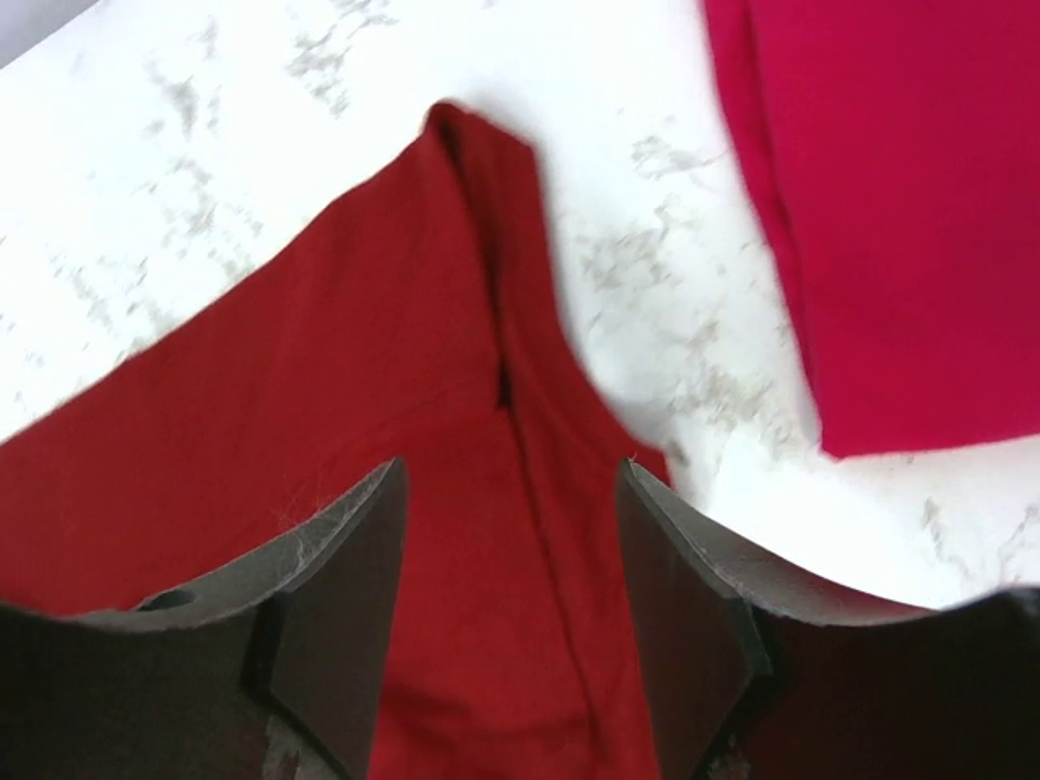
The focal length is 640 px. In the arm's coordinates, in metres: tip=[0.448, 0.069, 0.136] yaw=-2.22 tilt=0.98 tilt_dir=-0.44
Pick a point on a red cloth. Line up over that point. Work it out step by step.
Red cloth: pixel (398, 332)
Spot straight below the gripper: (592, 466)
Offset right in the image ≈ -0.086 m
Offset up in the image ≈ 0.059 m
Image right, in the arm's axes = (cos(yaw), sin(yaw)) = (cos(-2.22), sin(-2.22)) = (-0.605, -0.797)
Image up, in the arm's axes = (-sin(yaw), cos(yaw)) = (0.797, -0.605)
Move = offset right * image right + offset up * image up = -0.086 * (-0.605, -0.797) + 0.059 * (0.797, -0.605) = (0.099, 0.033) m
New position = tip + move = (0.448, 0.069) + (0.099, 0.033) = (0.547, 0.102) m
Distance to move = sqrt(0.099^2 + 0.033^2) = 0.104 m
Lined up before the move (within 0.02 m)? 0.104 >= 0.02, so no
